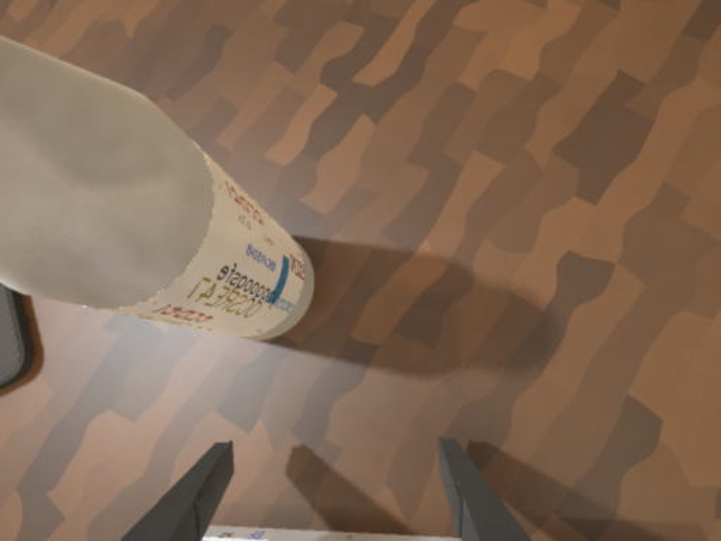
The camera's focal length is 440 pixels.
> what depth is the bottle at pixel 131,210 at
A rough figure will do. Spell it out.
eight centimetres
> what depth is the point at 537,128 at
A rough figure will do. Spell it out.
eighteen centimetres
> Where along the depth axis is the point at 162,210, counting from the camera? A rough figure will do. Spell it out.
eight centimetres
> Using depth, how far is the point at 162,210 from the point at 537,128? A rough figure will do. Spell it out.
fifteen centimetres
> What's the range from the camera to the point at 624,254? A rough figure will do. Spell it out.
sixteen centimetres
